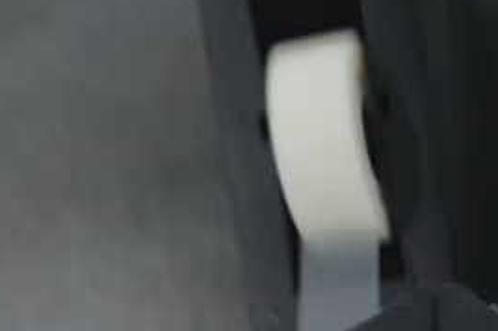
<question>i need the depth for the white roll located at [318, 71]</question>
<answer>270 millimeters</answer>
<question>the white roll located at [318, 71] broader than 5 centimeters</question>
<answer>nope</answer>
